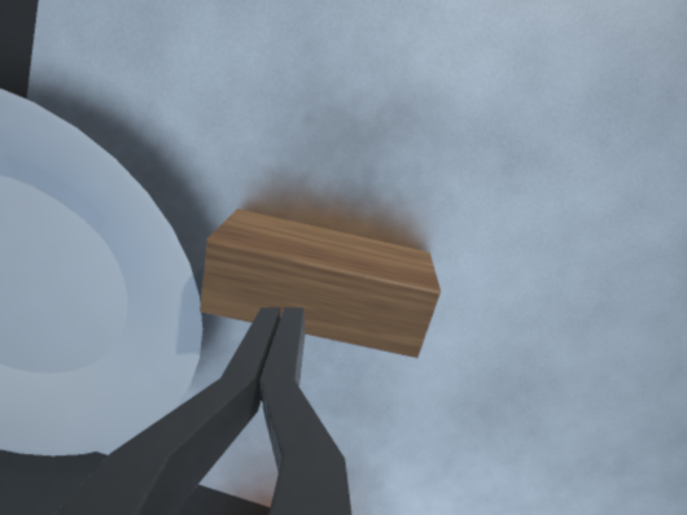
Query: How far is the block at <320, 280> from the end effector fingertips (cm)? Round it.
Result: 2
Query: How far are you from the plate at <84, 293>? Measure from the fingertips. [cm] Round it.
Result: 11
